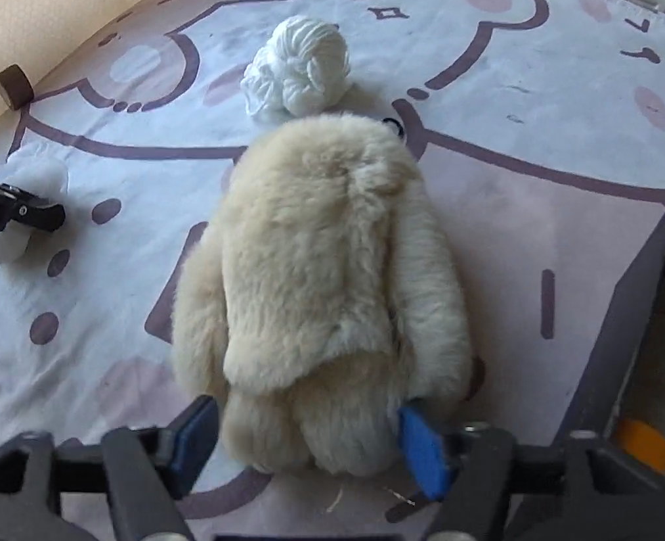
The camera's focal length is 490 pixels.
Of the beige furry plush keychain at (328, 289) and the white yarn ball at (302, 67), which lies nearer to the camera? beige furry plush keychain
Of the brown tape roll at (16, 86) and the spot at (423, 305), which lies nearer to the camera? spot at (423, 305)
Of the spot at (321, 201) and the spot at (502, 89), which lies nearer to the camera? spot at (321, 201)
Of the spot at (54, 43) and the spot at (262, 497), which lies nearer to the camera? spot at (262, 497)
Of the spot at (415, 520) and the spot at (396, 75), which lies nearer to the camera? spot at (415, 520)
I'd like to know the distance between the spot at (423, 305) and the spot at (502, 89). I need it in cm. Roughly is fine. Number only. 23
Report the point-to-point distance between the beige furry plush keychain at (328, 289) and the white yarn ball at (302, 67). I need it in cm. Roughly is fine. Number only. 19
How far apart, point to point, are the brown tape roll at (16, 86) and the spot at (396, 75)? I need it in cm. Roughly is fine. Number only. 36
